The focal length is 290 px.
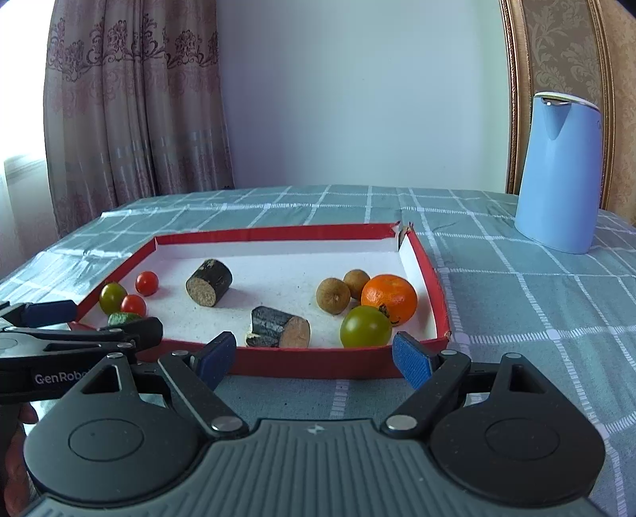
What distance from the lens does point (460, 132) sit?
894 mm

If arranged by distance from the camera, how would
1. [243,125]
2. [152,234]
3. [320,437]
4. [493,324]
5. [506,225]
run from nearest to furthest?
[320,437] → [493,324] → [506,225] → [152,234] → [243,125]

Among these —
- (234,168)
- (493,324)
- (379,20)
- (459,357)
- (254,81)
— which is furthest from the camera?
(234,168)

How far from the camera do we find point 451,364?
0.270 ft

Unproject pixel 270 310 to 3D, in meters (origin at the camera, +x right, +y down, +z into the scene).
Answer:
(-0.031, 0.031, 0.208)

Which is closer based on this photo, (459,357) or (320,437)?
(320,437)

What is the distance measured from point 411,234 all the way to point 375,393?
19.2 cm

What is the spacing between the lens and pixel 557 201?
1.041 feet

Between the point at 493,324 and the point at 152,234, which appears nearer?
the point at 493,324

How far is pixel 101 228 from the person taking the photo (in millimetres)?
554

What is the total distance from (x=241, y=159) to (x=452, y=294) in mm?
1320

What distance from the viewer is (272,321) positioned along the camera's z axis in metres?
0.197

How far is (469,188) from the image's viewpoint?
0.969 metres

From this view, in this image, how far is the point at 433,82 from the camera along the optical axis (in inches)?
33.70

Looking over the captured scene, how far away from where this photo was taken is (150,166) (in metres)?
1.016

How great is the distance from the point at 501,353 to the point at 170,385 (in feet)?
0.726

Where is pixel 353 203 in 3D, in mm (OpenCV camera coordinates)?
(74, -115, 540)

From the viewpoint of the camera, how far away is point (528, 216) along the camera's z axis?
1.235ft

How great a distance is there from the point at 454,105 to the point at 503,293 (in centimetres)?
90.4

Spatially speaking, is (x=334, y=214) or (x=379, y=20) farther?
(x=379, y=20)

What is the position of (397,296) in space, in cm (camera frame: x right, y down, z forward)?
(6.4, 2.3, 21.9)

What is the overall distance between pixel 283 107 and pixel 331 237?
1.045 m

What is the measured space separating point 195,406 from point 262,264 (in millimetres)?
282
